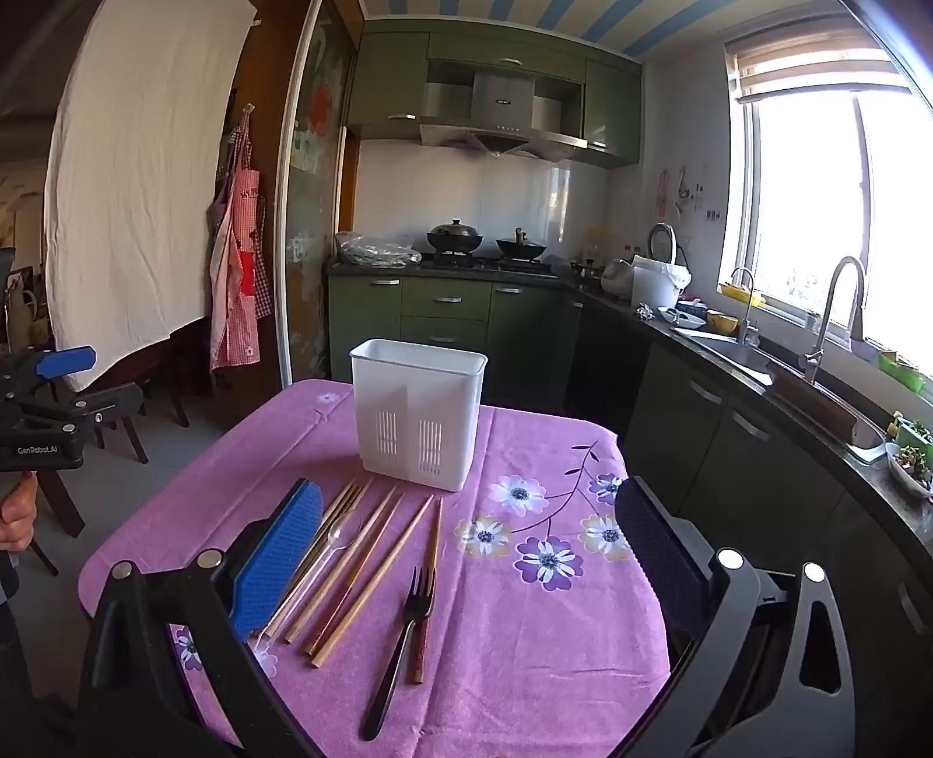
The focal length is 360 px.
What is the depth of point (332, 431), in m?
0.520
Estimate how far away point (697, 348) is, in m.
0.881
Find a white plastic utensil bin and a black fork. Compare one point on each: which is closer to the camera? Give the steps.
White plastic utensil bin: pixel (416, 396), depth ~ 37.6 cm
Black fork: pixel (419, 601), depth ~ 27.4 cm
Compare the depths: 27.4 < 37.6
Closer to the camera: black fork
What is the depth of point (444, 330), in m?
1.954
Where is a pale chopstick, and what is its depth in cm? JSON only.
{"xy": [328, 646], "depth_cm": 22.0}
